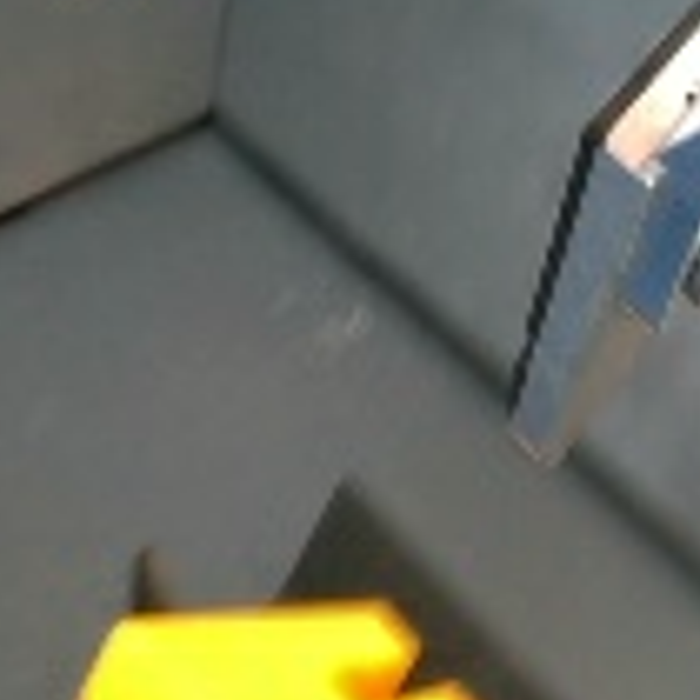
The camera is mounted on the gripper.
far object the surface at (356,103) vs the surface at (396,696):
The surface at (356,103)
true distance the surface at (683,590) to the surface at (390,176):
20 cm
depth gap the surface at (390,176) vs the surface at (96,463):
11 cm
